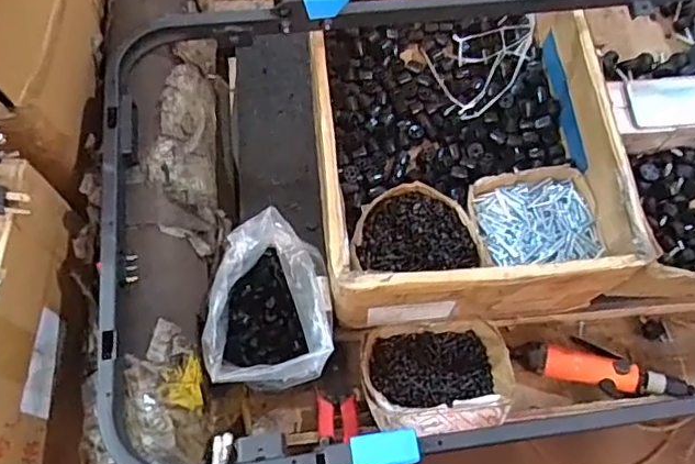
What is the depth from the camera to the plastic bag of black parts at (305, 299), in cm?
73.2
